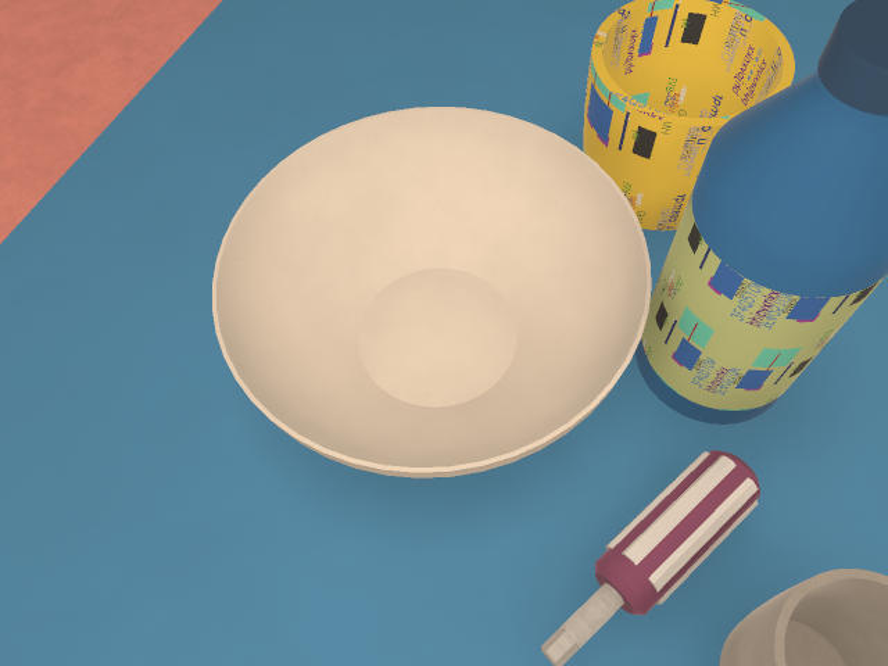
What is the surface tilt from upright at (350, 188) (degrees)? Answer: 38
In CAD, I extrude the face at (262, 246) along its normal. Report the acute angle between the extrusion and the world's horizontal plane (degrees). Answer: 29
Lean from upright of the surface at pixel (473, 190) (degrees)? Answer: 45
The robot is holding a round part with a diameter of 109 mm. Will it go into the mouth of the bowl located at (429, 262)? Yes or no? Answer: Yes
